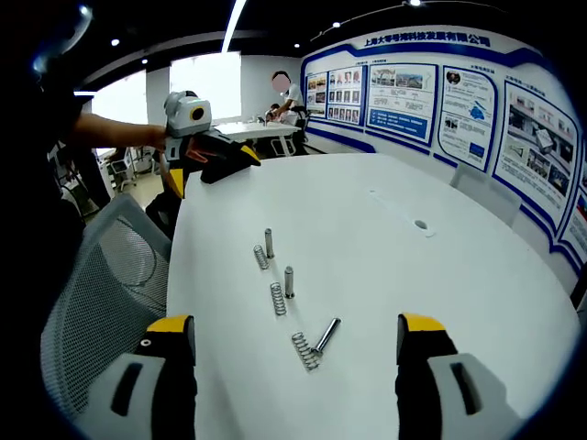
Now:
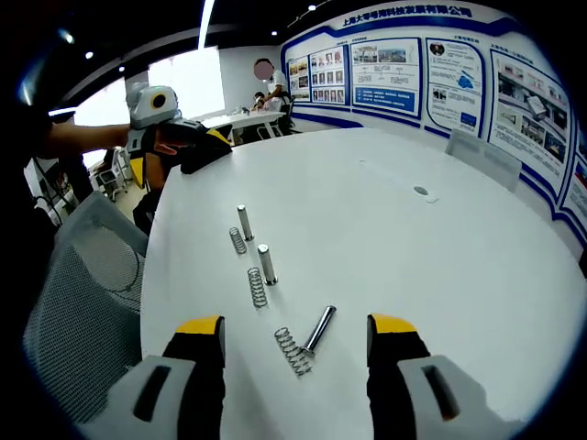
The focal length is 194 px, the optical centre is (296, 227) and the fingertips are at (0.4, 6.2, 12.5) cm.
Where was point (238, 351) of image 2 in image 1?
[258, 351]
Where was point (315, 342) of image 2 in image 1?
[323, 345]
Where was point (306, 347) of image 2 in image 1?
[316, 348]
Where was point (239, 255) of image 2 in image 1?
[262, 270]
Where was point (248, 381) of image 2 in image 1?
[265, 375]
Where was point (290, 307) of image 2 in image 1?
[304, 316]
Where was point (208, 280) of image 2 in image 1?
[233, 289]
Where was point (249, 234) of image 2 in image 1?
[271, 252]
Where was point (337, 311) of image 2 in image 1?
[341, 322]
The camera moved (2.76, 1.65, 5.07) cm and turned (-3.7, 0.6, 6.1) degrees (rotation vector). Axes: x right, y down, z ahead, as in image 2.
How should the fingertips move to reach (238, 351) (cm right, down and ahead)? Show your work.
Same point in image 1: (258, 351)
Lens distortion: too large to triangulate
Depth by eye ≈ 16.0 cm
Right of the camera ≈ -5.9 cm
Down from the camera ≈ 12.6 cm
From the fingertips = (right, down, depth) - fingertips = (-5.9, 12.6, 16.0) - (0.4, 6.2, 12.5) = (-6.3, 6.4, 3.5) cm
Between the fingers? no
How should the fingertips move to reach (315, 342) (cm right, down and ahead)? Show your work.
Same point in image 1: (323, 345)
Lens distortion: too large to triangulate
Depth by eye ≈ 16.0 cm
Right of the camera ≈ 1.7 cm
Down from the camera ≈ 10.9 cm
From the fingertips = (right, down, depth) - fingertips = (1.7, 10.9, 16.0) - (0.4, 6.2, 12.5) = (1.3, 4.7, 3.5) cm
Between the fingers? no
